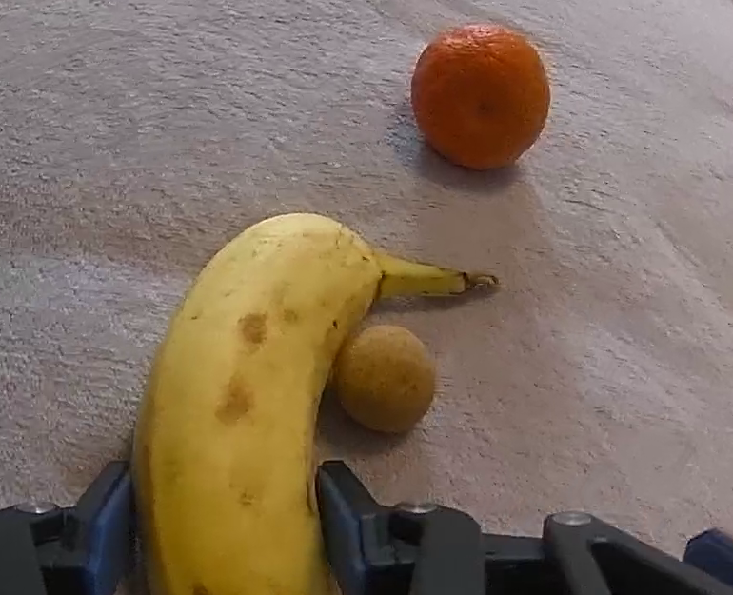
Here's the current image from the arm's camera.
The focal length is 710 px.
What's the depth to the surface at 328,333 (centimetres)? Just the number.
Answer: 15.0
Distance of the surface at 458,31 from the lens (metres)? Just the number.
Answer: 0.210
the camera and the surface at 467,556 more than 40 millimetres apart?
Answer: Yep.
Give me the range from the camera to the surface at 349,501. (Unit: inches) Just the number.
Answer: 4.8
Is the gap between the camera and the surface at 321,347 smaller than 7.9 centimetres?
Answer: Nope.
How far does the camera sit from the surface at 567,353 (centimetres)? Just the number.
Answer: 20.5
